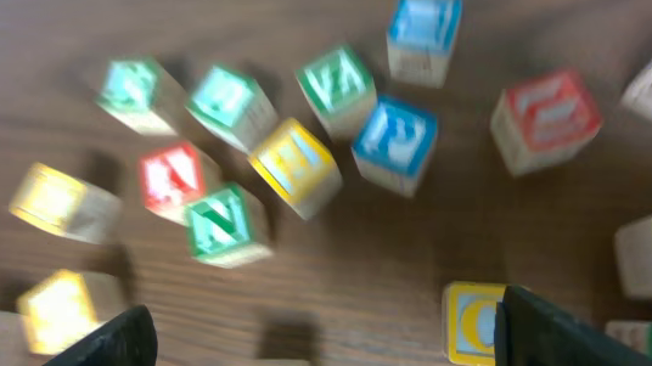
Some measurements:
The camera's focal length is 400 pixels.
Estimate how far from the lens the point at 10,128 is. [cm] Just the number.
27.1
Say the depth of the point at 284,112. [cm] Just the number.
23.0
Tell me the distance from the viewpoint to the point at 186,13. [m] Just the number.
0.269
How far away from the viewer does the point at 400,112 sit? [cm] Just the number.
18.4
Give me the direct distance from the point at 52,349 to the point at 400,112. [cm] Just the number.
19.9
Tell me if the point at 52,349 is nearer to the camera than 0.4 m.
Yes
